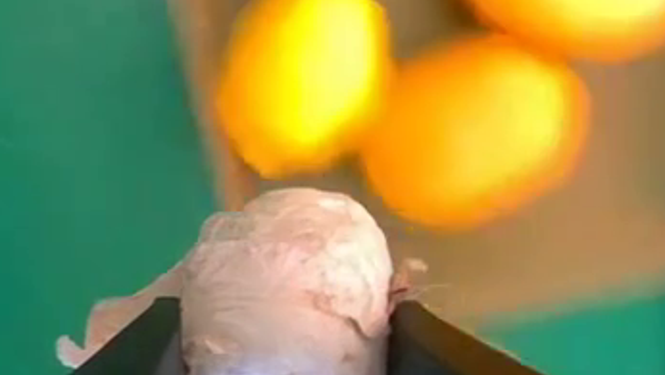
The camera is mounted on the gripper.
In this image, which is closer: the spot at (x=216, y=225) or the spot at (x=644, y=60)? spot at (x=216, y=225)
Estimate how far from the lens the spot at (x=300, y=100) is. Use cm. 20.5
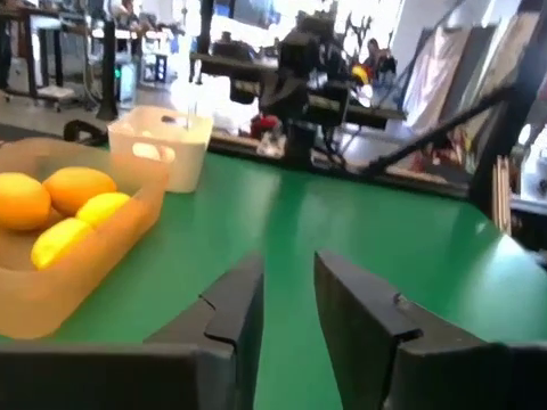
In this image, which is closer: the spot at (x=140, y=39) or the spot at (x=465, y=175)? spot at (x=465, y=175)
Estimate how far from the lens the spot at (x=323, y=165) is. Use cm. 75.4
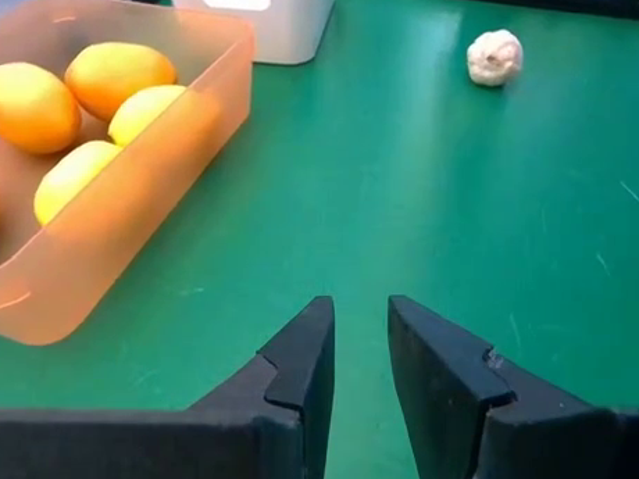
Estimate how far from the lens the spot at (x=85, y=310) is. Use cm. 23.1
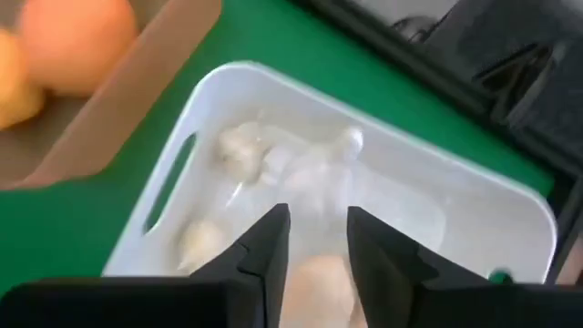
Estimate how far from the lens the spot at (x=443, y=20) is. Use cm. 23.5
